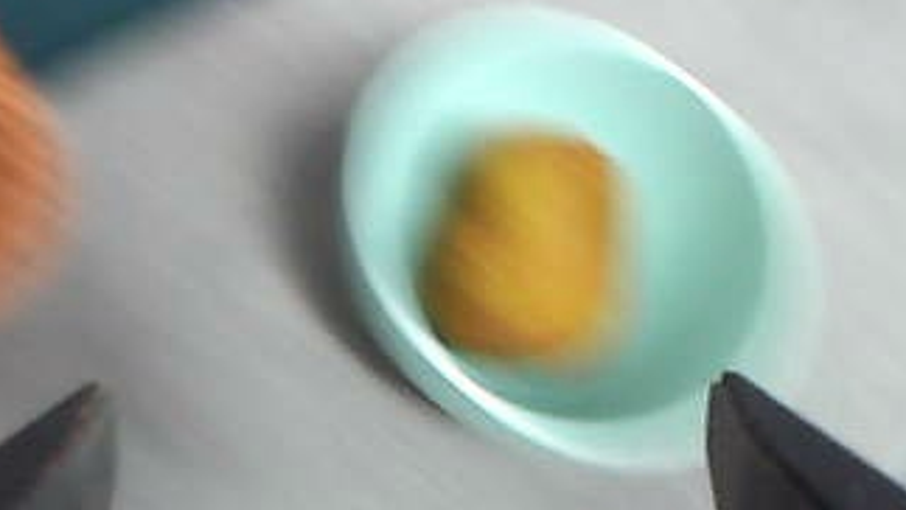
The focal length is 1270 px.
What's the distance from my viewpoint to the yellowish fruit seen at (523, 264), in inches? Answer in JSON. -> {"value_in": 12.8}
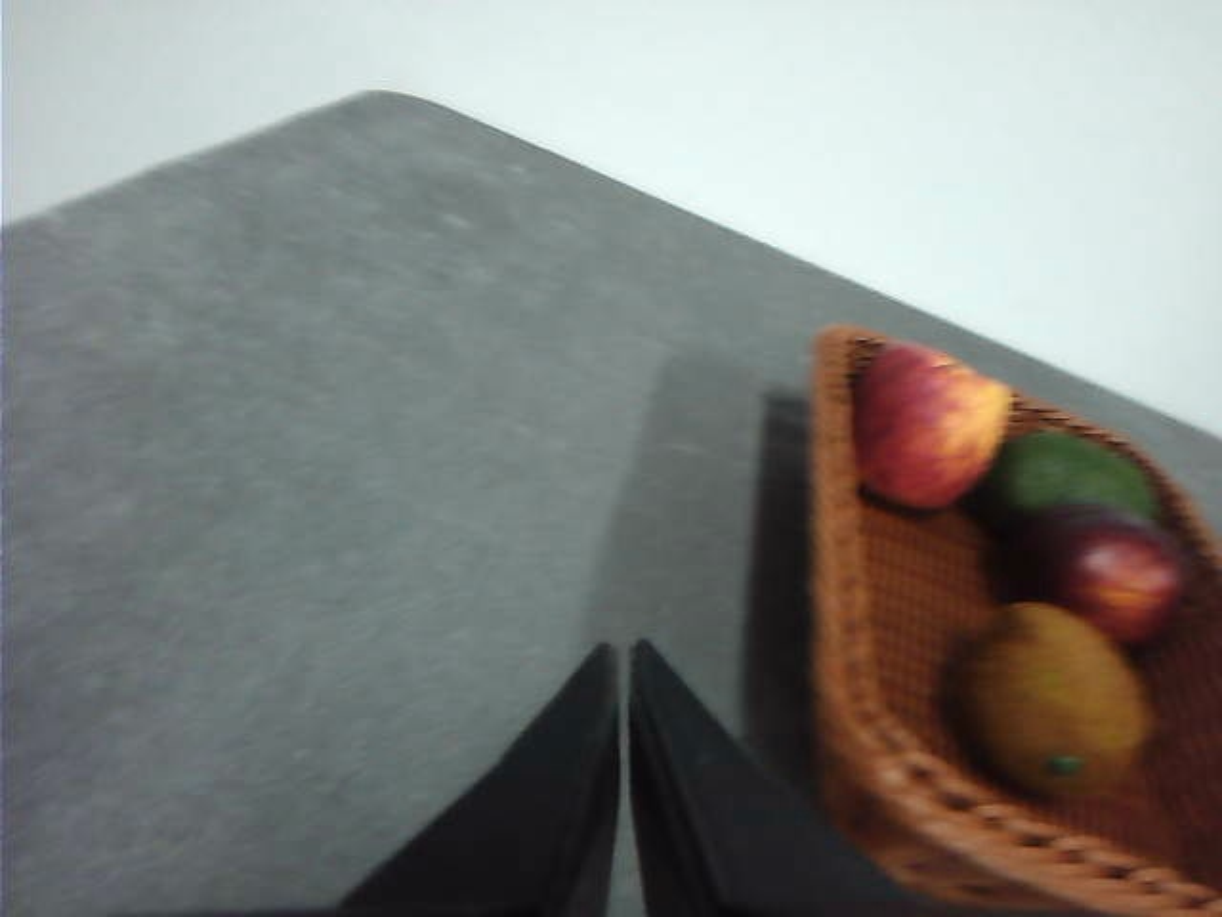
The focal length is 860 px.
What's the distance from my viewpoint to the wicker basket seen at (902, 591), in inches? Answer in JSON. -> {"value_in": 14.2}
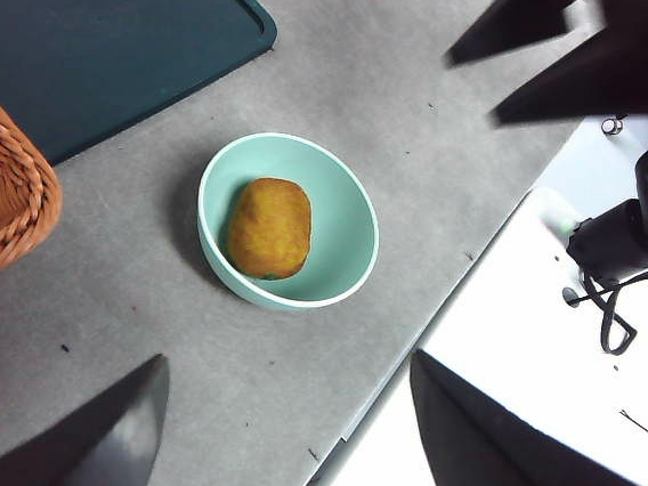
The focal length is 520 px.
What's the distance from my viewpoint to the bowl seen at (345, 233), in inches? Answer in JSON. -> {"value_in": 14.2}
